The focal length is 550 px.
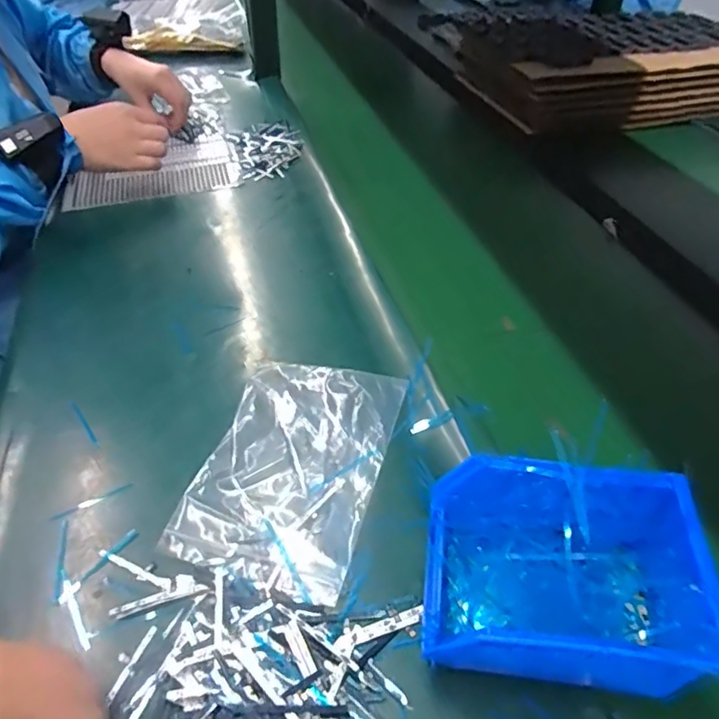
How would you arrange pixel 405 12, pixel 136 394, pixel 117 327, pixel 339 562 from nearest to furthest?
pixel 339 562 < pixel 136 394 < pixel 117 327 < pixel 405 12

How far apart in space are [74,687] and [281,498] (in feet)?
0.543

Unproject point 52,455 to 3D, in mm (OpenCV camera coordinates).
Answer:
(-240, 75, 430)

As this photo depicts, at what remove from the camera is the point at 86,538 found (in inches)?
14.64

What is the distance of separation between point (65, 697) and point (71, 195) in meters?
0.636

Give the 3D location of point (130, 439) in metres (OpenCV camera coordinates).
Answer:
(-0.182, 0.064, 0.439)

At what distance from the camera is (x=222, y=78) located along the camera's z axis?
1.053 metres

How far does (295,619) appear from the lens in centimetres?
32.3

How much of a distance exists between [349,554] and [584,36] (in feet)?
3.415

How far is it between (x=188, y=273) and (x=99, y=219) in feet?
0.627

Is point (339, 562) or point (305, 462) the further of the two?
point (305, 462)

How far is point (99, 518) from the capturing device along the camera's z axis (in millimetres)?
383

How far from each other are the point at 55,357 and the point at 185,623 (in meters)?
0.309

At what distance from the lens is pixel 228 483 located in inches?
15.60

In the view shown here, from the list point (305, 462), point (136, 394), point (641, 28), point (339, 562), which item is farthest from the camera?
point (641, 28)

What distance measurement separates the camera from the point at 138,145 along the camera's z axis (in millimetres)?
691

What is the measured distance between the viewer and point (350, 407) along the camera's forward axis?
1.443 feet

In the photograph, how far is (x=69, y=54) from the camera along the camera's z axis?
0.869 meters

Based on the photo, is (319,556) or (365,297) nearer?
(319,556)

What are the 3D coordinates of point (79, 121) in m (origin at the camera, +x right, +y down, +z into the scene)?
(-0.335, -0.284, 0.671)

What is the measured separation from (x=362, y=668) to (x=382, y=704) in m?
0.021

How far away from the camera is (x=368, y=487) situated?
38.1 centimetres

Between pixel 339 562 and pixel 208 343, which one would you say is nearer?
pixel 339 562
